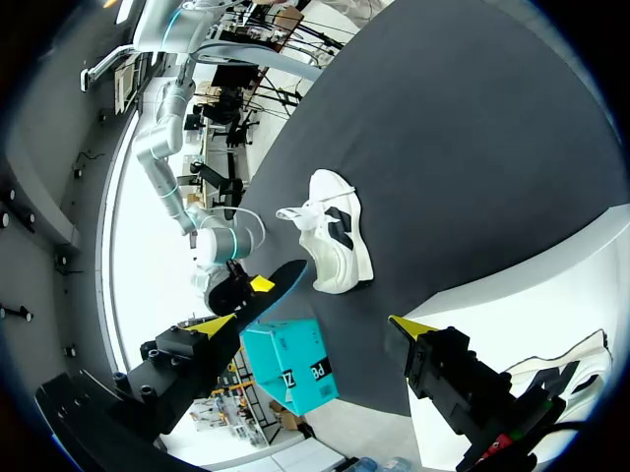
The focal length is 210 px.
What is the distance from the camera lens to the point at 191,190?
3.131 metres

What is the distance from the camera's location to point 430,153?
0.979 feet

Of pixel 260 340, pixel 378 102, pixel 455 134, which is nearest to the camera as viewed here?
pixel 455 134

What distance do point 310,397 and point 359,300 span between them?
0.348 m

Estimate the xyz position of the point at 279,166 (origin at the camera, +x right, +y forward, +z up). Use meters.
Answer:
(-0.128, 0.738, 0.280)

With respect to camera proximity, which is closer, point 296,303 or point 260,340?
point 296,303

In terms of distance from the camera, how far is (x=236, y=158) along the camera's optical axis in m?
3.882

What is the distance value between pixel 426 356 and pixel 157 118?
89.9 centimetres

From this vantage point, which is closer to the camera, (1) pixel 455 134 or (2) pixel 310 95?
(1) pixel 455 134

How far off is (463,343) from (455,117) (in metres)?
0.364

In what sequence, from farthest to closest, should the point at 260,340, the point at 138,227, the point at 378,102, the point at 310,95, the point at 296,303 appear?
the point at 138,227
the point at 260,340
the point at 296,303
the point at 310,95
the point at 378,102

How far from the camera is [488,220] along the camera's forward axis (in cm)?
23.0

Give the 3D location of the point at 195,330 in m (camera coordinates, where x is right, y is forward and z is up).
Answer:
(-0.050, 0.072, -0.038)

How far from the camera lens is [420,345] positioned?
6.2 centimetres

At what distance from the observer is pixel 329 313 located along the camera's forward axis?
55.5 centimetres

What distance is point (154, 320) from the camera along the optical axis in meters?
2.309

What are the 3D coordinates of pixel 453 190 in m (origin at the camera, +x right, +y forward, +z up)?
(0.228, 0.275, 0.083)

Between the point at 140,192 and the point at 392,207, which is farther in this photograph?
the point at 140,192

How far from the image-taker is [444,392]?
0.040 meters

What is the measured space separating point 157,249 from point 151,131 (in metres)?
3.020

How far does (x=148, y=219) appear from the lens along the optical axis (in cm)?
268.6

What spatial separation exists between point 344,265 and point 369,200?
5.81 inches

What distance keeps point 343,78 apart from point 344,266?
496 millimetres
